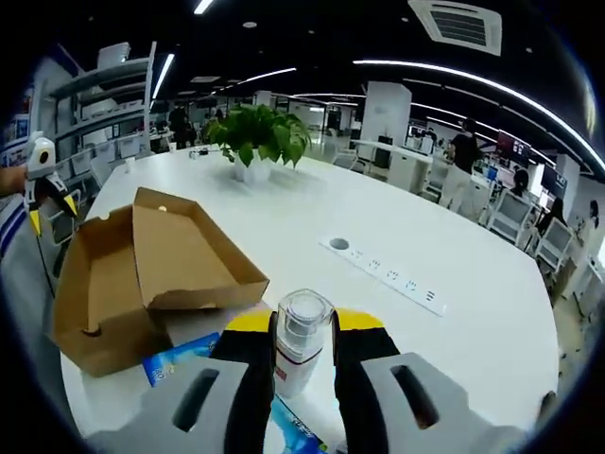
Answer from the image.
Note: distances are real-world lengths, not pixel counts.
the spot at 251,175 → the spot at 228,300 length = 54 cm
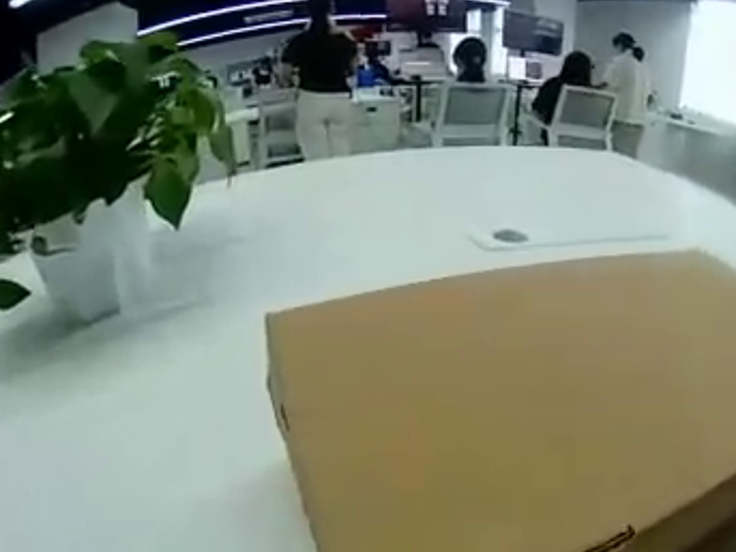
the spot at 496,465 → the spot at 249,125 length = 329 cm
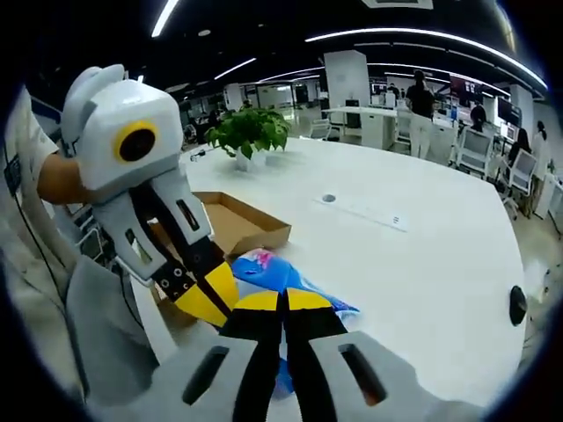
the spot at 356,97 → the spot at 170,111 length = 579 cm
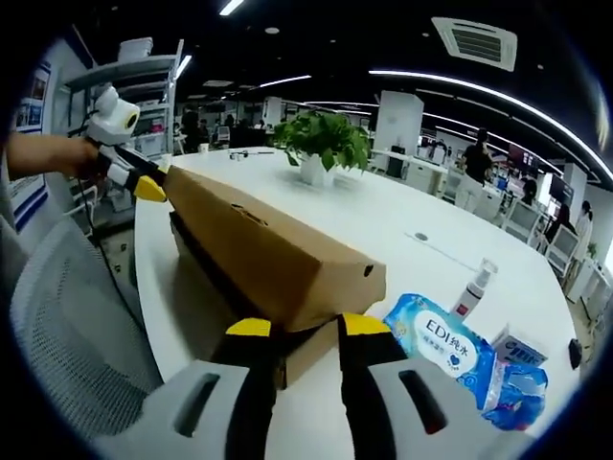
the spot at 143,209 → the spot at 401,147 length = 575 cm
